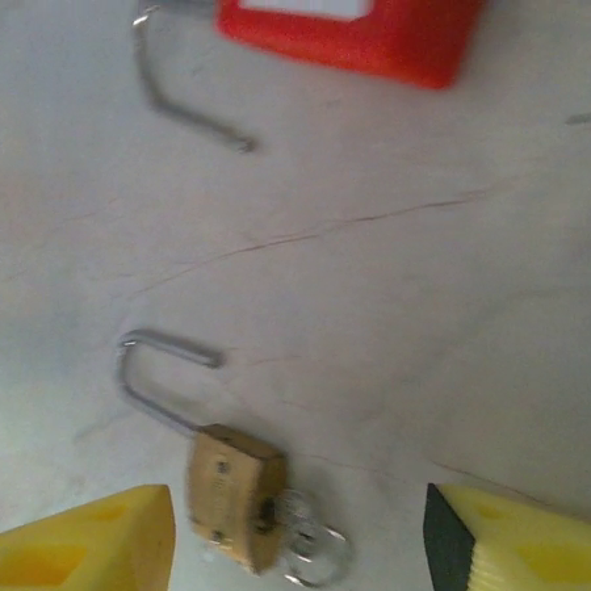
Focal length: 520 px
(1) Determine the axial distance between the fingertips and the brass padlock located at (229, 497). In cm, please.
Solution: 2.5
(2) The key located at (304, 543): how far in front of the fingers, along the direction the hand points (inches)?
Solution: 0.8
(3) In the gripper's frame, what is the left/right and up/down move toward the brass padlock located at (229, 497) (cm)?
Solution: left: 1.7, then down: 2.2
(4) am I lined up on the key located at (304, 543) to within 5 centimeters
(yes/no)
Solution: yes
